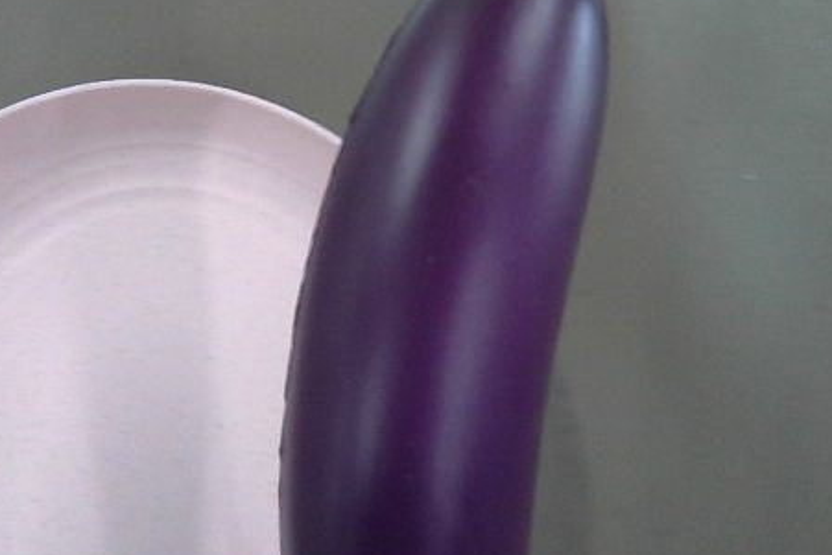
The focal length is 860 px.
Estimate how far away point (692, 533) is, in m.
0.292
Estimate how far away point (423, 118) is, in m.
0.119
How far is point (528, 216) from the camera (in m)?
0.118
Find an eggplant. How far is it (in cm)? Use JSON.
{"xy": [451, 310], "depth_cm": 11.4}
